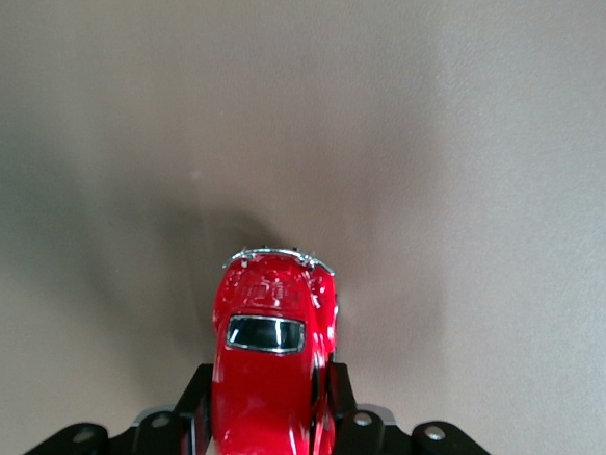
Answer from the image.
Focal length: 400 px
Find the depth of the spot at pixel [556, 312]. Roughly is fine. 0.14 meters.
Quick one: depth of the toy at [266, 343]? Roughly is fine. 0.13 meters.
depth of the spot at pixel [88, 109]
Roughly is fine. 0.15 meters.
What's the 3D distance the toy at [266, 343] to the spot at pixel [146, 98]? Roughly is fine. 0.09 meters.
